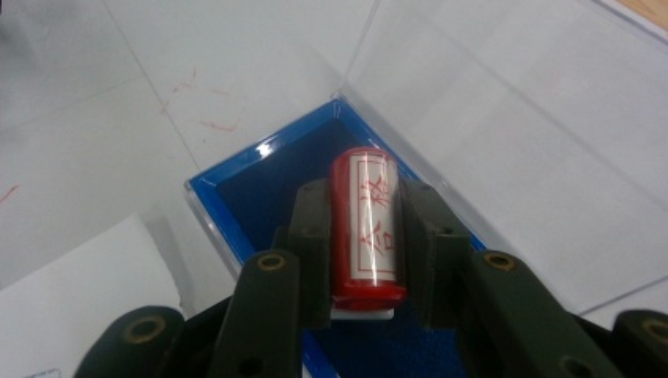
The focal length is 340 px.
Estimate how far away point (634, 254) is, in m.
0.153
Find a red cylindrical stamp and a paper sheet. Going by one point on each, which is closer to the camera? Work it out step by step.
Red cylindrical stamp: at (367, 255), depth ≈ 8.6 cm
Paper sheet: at (109, 279), depth ≈ 13.6 cm
Comparison: 8.6 < 13.6
Closer: red cylindrical stamp
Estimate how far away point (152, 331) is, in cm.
5.8
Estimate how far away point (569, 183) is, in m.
0.169
